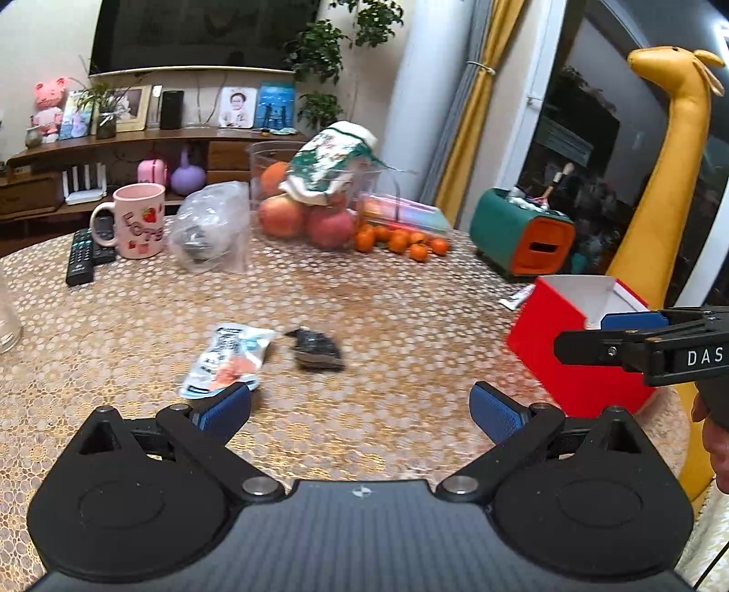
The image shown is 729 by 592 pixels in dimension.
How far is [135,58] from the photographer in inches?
43.93

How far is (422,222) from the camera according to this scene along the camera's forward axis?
25.18 inches

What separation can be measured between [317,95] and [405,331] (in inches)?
63.27

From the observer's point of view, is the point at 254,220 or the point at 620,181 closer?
the point at 254,220

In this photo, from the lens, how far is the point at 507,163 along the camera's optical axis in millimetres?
1545

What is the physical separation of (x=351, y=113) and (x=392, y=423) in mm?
1775

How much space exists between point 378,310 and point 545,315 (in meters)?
0.22

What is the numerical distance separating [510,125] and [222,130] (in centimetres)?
146.8

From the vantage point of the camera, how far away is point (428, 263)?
606mm

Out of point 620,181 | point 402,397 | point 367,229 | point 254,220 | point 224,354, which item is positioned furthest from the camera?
point 620,181

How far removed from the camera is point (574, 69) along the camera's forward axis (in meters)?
1.37

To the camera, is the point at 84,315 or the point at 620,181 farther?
the point at 620,181

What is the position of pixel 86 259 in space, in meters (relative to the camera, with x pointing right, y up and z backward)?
(-0.393, 0.063, -0.369)

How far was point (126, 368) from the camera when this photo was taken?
0.28m

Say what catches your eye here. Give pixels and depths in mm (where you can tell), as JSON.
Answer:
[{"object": "clear plastic bag", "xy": [210, 232]}, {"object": "pink mug", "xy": [139, 221], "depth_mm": 397}, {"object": "light-blue snack packet", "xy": [230, 360], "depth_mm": 300}, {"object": "green-orange container", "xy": [524, 232], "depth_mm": 554}]

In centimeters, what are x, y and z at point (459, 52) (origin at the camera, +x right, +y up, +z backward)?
(49.9, 126.5, -132.2)

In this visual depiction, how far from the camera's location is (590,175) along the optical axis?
1.89 m

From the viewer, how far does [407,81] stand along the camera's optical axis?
1.48m
